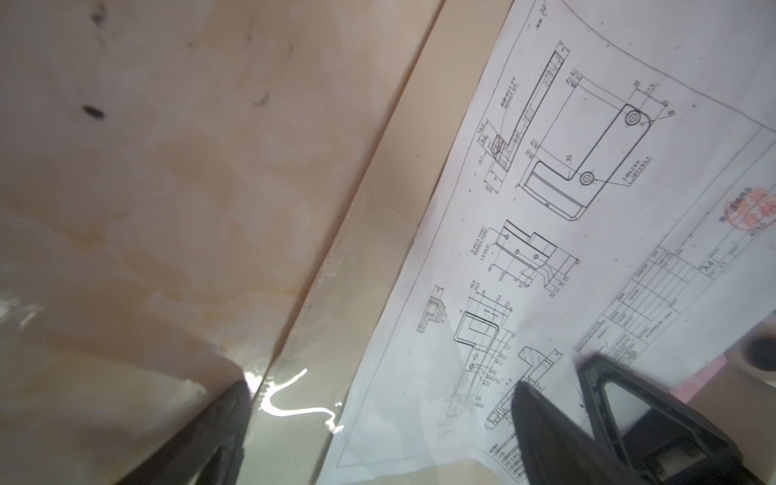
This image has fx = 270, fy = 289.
**how should the end effector move to reach the drawing sheet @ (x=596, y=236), relative to itself
Spell it out.**
right: twelve centimetres, then up: two centimetres, then forward: seven centimetres

